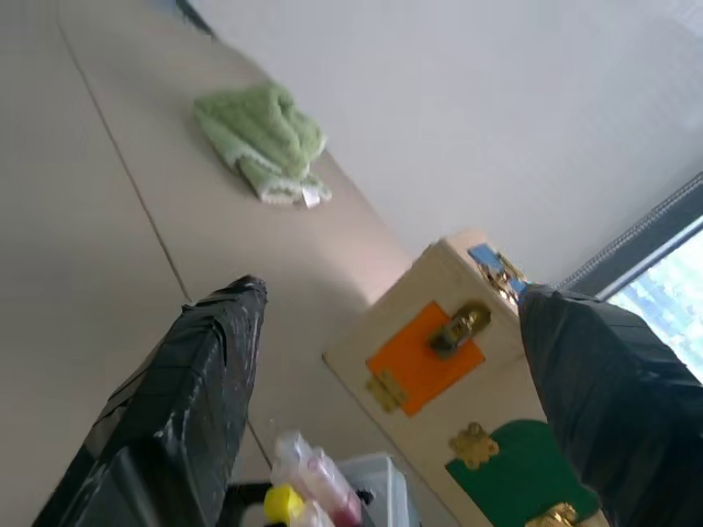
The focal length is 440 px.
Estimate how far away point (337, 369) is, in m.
0.328
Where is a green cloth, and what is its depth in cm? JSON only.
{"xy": [255, 126], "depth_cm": 42.0}
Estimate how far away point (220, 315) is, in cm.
7.7
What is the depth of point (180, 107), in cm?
46.7
